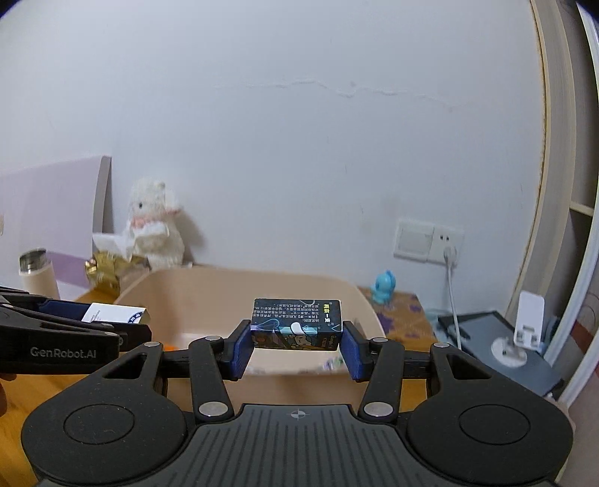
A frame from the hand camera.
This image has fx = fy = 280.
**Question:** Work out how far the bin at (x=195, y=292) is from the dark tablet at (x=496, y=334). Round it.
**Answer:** The 3D distance between the bin at (x=195, y=292) and the dark tablet at (x=496, y=334) comes to 62 cm.

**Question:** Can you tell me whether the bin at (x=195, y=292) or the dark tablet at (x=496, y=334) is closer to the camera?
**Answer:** Of the bin at (x=195, y=292) and the dark tablet at (x=496, y=334), nearest the camera position is the bin.

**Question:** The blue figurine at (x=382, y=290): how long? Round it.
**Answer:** The true length of the blue figurine at (x=382, y=290), not its pixel size, is 7 cm.

